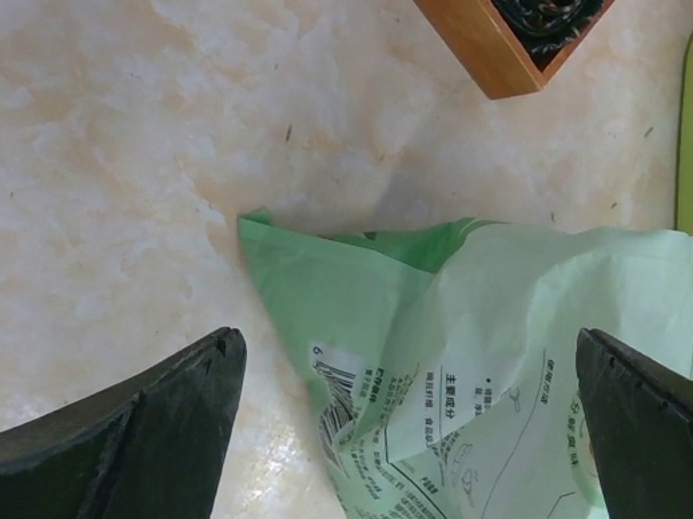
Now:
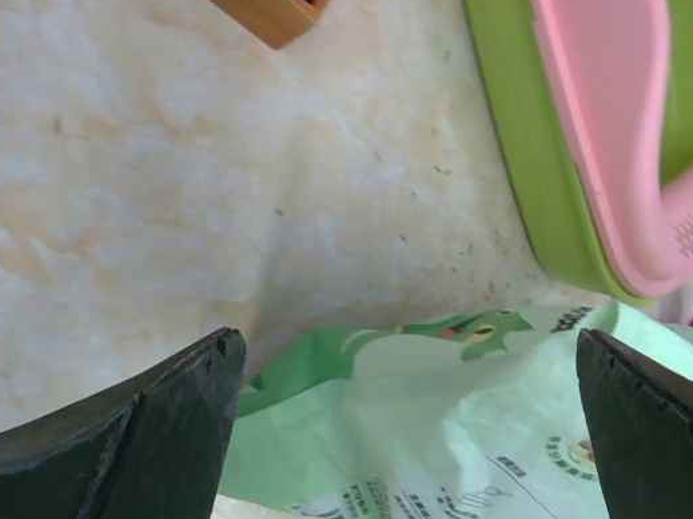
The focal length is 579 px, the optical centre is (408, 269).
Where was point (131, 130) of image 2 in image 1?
[346, 149]
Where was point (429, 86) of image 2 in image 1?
[622, 159]
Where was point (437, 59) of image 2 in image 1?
[638, 134]
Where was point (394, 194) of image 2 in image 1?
hidden
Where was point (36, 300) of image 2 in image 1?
[229, 282]
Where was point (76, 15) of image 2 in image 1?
[331, 39]
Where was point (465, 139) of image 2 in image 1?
[642, 218]
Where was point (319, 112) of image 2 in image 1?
[512, 165]
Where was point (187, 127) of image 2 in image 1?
[392, 156]
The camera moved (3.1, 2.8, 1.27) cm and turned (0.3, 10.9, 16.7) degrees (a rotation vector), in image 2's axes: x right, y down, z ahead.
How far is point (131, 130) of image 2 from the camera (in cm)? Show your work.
Match in image 1: (346, 149)
Lens distortion: small
Corrected for the turn = (346, 149) rotated by (-0.3, -10.9, -16.7) degrees = (199, 187)
Parallax in x = 199 - 131 = 68 px
Pixels from centre = 199 - 408 = -209 px
Depth = (focal length * move right - pixels from centre * move ahead) / parallax = (579 * 3.1 - (-209) * 1.27) / 68 = (1794.9 - (-265.43)) / 68 = 2060.33 / 68 = 30.3 cm
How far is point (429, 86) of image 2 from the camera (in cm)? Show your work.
Match in image 1: (622, 159)
Lens distortion: small
Corrected for the turn = (622, 159) rotated by (-0.3, -10.9, -16.7) degrees = (467, 128)
Parallax in y = 128 - 86 = 42 px
Pixels from centre = 128 - 269 = -141 px
Depth = (focal length * move down - pixels from centre * move ahead) / parallax = (579 * 2.8 - (-141) * 1.27) / 42 = (1621.2 - (-179.07)) / 42 = 1800.27 / 42 = 42.9 cm
